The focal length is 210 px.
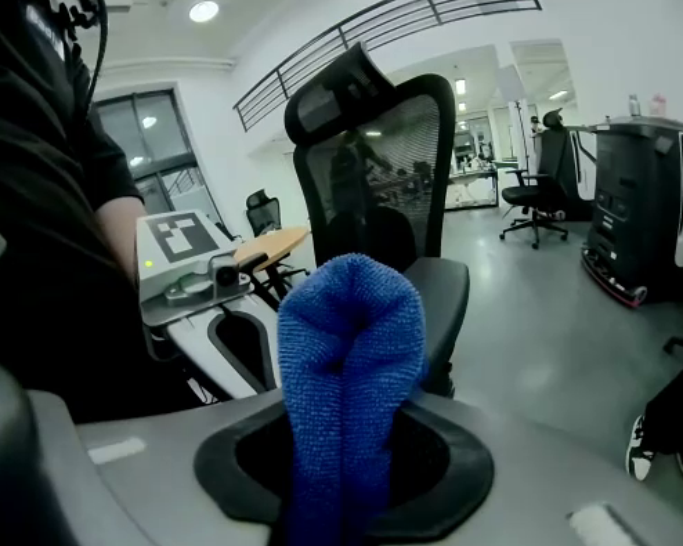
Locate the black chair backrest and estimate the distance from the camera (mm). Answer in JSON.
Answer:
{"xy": [383, 173], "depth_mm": 460}

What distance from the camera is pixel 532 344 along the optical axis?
2.747 feet

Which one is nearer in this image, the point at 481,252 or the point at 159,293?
the point at 159,293

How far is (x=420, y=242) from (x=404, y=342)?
1.319ft

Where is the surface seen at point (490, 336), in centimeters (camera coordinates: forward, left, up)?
(100.0, -84.6, -35.9)

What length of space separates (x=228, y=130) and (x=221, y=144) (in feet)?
1.46

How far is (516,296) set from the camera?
1159 mm

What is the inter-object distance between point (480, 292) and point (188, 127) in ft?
18.95

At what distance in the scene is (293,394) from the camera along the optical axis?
0.227ft

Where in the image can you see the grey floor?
(556, 339)

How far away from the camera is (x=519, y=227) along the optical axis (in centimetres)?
172.8

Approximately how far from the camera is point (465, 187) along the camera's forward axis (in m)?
3.02

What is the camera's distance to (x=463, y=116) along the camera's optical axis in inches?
191.73

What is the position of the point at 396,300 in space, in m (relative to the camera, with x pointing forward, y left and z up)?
(0.078, -0.021, -0.011)

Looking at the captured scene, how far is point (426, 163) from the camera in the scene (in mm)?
378

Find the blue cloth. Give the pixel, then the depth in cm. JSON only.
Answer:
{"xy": [349, 394], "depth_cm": 7.3}

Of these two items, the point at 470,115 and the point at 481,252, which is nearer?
the point at 481,252

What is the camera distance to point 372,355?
7.6cm

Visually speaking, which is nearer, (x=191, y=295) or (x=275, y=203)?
(x=191, y=295)

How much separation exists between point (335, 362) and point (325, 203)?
23.96 inches
